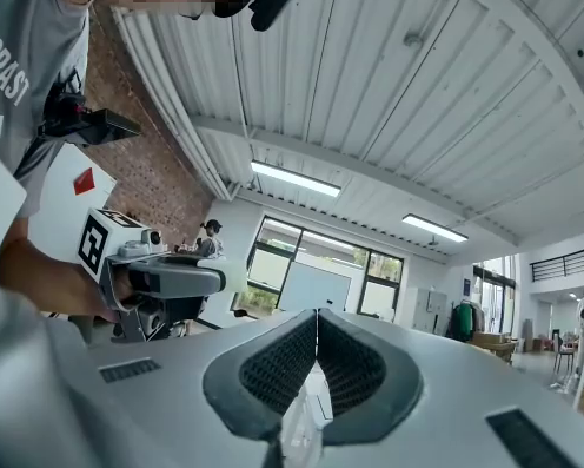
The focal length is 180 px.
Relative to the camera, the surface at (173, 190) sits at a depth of 2.51 m.
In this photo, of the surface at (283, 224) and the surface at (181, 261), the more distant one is the surface at (283, 224).
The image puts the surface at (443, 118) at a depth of 1.04 m.
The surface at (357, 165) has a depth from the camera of 1.93 m.
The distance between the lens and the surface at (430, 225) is 2.05 m.
